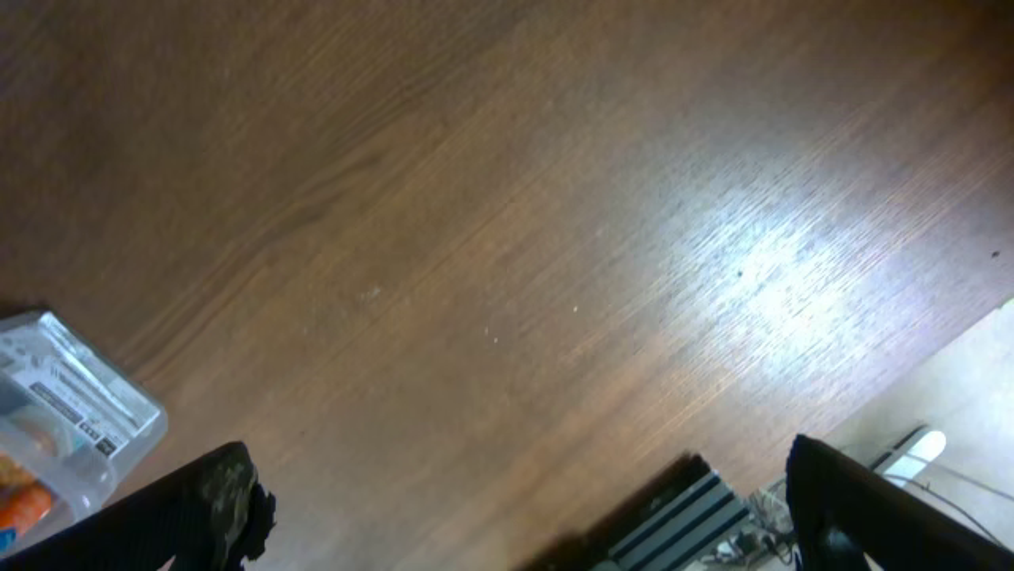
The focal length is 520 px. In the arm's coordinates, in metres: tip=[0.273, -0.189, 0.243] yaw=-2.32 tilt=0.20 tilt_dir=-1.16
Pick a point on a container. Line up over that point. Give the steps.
Container: pixel (83, 421)
Spot straight below the gripper: (473, 243)
Gap right in the picture ≈ -0.225 m
Gap up in the picture ≈ -0.090 m
Picture right, in the arm's axes = (cos(yaw), sin(yaw)) = (cos(-2.32), sin(-2.32)) = (-0.681, -0.732)
Picture up, in the arm's axes = (-sin(yaw), cos(yaw)) = (0.732, -0.681)
Move = gap right × picture right + gap up × picture up = -0.225 × (-0.681, -0.732) + (-0.090) × (0.732, -0.681) = (0.087, 0.226) m
Goal = tip + move = (0.273, -0.189) + (0.087, 0.226) = (0.360, 0.037) m
Length of the move = √(0.087² + 0.226²) = 0.242 m
Lined up already (within 0.02 m)? 0.242 ≥ 0.02, so no
